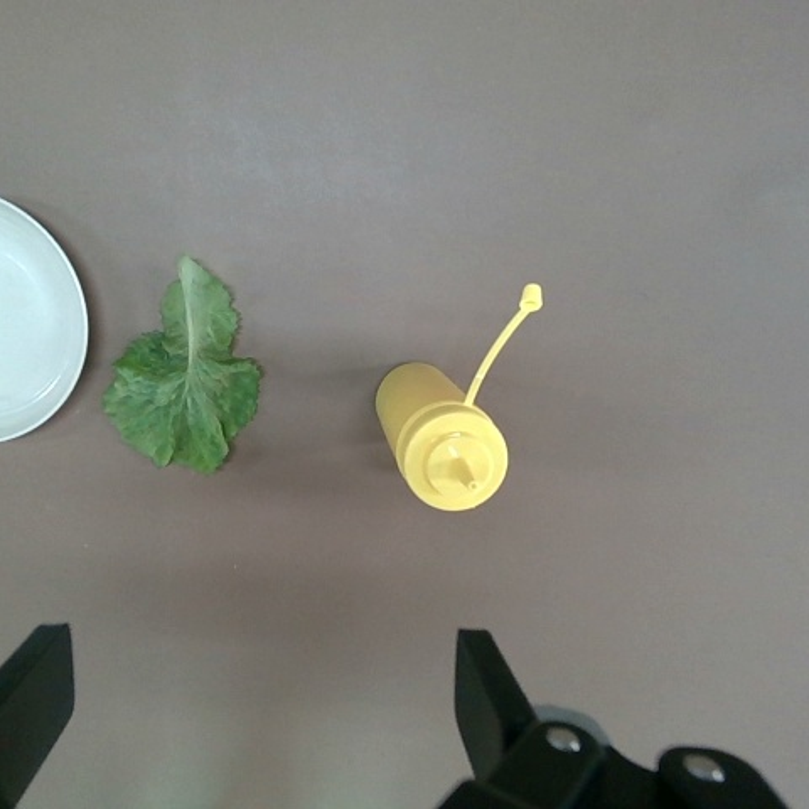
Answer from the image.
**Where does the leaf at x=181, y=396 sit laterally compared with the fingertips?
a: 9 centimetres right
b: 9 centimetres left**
b

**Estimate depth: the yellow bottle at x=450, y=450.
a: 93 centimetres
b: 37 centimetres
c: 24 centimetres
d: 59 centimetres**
b

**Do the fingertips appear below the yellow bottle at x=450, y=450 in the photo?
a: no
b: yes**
b

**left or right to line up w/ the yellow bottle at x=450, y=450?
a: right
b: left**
a

